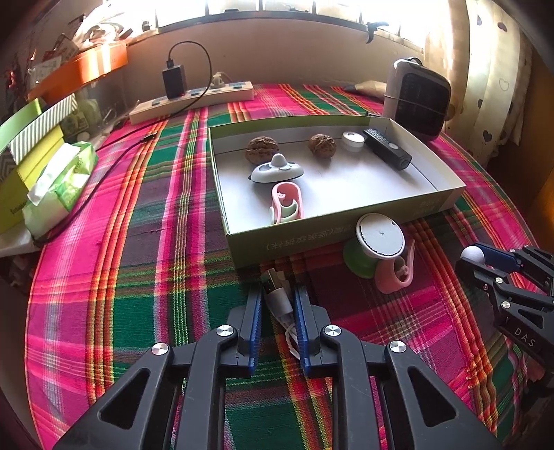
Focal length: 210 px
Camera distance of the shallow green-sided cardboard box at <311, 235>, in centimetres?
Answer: 13.2 cm.
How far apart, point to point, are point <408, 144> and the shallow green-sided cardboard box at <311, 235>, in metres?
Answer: They're about 0.211 m apart.
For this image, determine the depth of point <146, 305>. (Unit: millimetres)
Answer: Close to 119 mm.
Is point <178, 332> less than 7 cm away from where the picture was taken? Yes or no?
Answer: No
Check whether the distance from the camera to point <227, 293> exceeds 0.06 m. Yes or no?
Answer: Yes
